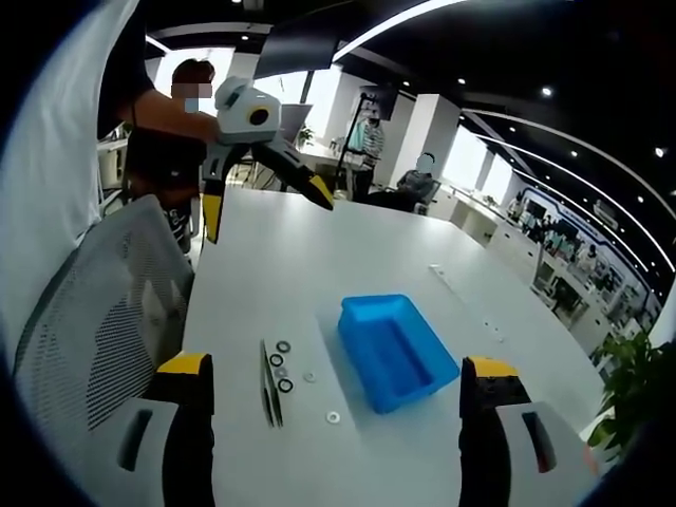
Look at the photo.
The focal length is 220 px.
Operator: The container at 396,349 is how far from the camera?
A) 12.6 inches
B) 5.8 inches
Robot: A
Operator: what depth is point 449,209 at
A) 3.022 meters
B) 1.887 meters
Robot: A
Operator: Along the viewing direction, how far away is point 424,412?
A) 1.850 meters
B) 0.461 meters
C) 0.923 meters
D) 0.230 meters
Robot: D
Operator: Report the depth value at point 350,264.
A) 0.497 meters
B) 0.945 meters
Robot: A
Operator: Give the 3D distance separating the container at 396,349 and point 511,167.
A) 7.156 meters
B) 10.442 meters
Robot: A
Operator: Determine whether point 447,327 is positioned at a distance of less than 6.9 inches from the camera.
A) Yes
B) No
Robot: B
